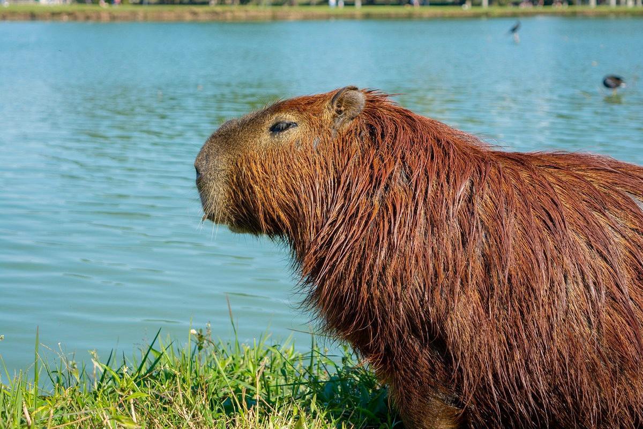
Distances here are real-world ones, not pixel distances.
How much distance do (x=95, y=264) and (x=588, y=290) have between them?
5.03 metres

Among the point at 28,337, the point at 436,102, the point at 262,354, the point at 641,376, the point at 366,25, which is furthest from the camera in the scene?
the point at 366,25

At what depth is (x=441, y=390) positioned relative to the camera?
96.0 inches

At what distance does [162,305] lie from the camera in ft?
18.4

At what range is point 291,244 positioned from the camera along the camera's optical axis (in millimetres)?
2701

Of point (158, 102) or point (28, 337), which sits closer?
point (28, 337)

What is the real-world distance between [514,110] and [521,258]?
12556 millimetres

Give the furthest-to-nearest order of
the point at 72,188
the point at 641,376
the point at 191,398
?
the point at 72,188, the point at 191,398, the point at 641,376

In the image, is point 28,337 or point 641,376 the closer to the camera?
point 641,376

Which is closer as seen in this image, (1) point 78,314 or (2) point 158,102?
(1) point 78,314

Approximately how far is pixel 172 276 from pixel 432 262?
4.18 meters

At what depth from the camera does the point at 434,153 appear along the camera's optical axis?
2.51 meters

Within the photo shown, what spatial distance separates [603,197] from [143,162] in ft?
27.6

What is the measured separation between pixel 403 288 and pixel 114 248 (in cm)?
499

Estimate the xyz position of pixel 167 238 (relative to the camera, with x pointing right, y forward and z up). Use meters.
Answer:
(-1.56, 7.09, -0.25)

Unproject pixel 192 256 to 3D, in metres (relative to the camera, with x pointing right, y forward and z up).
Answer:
(-1.23, 6.70, -0.40)

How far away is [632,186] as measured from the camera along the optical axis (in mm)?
2504

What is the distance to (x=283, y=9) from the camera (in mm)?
59938

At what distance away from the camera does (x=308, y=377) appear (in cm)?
375

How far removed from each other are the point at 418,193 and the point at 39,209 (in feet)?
21.0

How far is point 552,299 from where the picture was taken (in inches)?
90.5

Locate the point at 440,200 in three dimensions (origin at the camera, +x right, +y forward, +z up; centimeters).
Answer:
(41, 243, 5)

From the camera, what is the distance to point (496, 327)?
232cm
